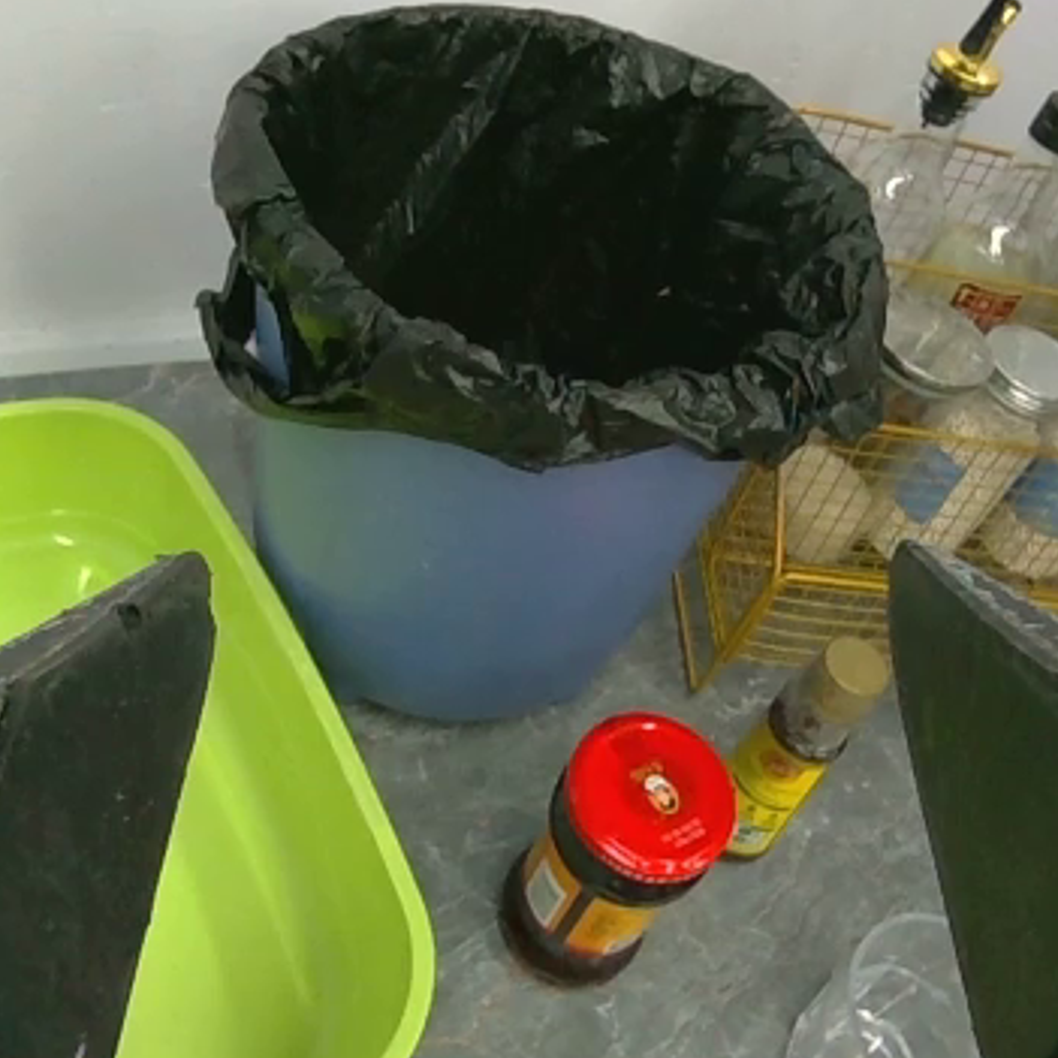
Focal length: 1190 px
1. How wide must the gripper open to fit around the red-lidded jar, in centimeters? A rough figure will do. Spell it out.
six centimetres
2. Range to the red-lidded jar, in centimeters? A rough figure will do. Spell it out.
forty-four centimetres
